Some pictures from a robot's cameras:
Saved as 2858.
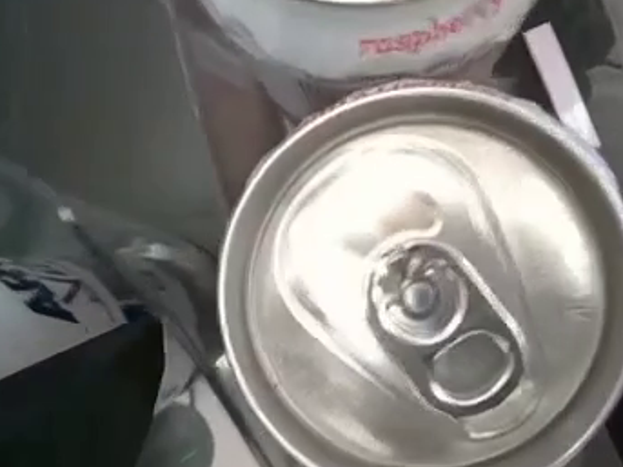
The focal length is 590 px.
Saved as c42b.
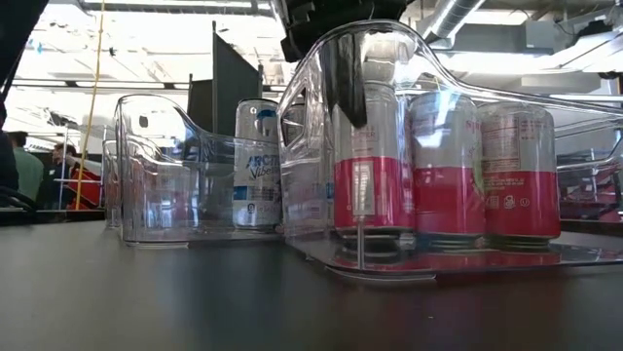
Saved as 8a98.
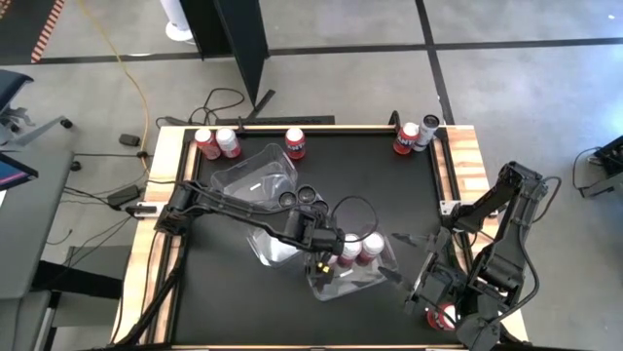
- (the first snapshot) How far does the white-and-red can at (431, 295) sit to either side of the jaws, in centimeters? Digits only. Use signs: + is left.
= -0.7
